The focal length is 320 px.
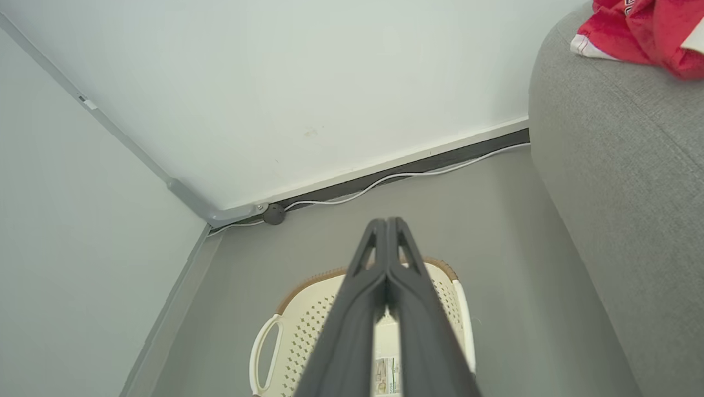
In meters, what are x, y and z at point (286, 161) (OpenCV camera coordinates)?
(-0.155, -0.088, 0.776)

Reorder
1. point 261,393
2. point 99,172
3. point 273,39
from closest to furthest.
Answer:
point 261,393 → point 273,39 → point 99,172

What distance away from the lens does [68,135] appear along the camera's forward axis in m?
0.644

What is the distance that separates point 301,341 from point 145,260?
440 millimetres

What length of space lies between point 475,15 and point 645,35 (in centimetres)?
35.2

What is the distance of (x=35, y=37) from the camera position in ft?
2.034

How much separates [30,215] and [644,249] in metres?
0.833

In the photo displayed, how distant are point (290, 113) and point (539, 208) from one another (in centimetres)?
52.1

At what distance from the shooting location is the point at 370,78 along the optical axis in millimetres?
617

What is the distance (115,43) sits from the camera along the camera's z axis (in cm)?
61.9

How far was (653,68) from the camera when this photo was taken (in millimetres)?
231

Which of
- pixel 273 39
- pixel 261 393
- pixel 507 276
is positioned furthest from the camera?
pixel 273 39

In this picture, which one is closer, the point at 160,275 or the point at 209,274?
the point at 160,275

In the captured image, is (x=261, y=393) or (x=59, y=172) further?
(x=59, y=172)

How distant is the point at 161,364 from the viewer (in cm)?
68.2

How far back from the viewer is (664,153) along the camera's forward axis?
0.199 m

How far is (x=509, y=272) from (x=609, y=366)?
170 mm

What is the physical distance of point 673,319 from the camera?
0.187 metres

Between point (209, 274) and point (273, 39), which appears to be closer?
point (273, 39)

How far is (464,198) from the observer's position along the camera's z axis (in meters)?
0.625

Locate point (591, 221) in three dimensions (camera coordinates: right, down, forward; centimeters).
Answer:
(23.8, 2.3, 29.5)

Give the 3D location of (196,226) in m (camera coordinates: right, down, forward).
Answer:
(-0.400, 0.072, 0.854)

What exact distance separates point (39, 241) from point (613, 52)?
84.4cm
